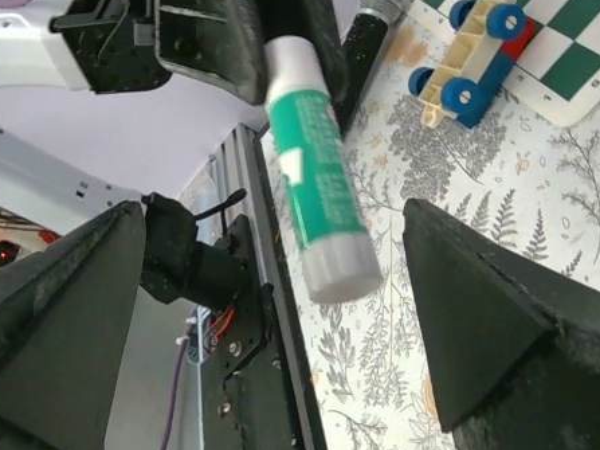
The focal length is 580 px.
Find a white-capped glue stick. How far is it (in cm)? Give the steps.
Pixel: (338, 254)
Opposite edges: (284, 178), (344, 160)
Apparent span = sqrt((344 - 284)^2 + (178 - 160)^2) = 63 px
True span: about 1.7 cm
Depth = focal length * true span / apparent span = 580 * 1.7 / 63 = 15.7 cm
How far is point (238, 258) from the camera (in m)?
0.641
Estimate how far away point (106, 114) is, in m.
0.860
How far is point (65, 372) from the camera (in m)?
0.094
